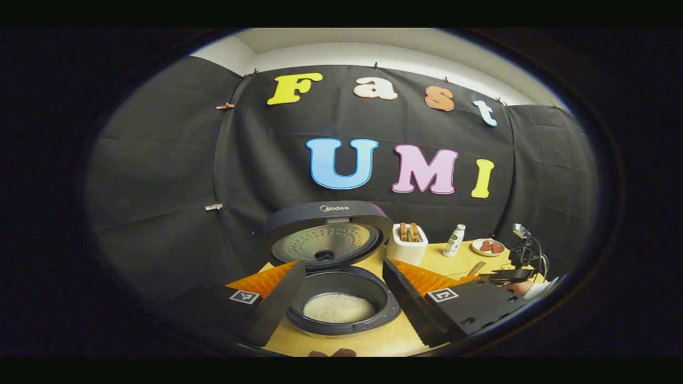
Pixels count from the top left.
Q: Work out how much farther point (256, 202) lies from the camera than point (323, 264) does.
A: 46.2 cm behind.
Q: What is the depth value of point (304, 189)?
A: Close to 83.9 cm.
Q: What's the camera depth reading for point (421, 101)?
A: Point (421, 101) sits about 72.7 cm away.
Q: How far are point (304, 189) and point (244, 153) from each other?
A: Close to 39.6 cm.
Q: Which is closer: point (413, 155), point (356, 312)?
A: It's point (356, 312).
